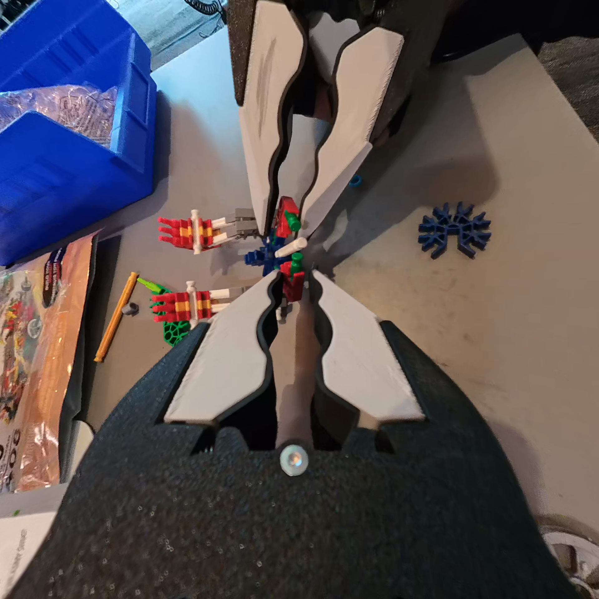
the toy bag at (29, 340) distance to camera: 259 millimetres
the small toy model at (275, 256)/the blue bin at (65, 146) closer to camera: the small toy model
the blue snowflake connector at (454, 230) distance to camera: 152 millimetres
the small toy model at (275, 256) ↔ point (135, 18) distance: 3738 millimetres
point (326, 377) observed depth: 73 millimetres
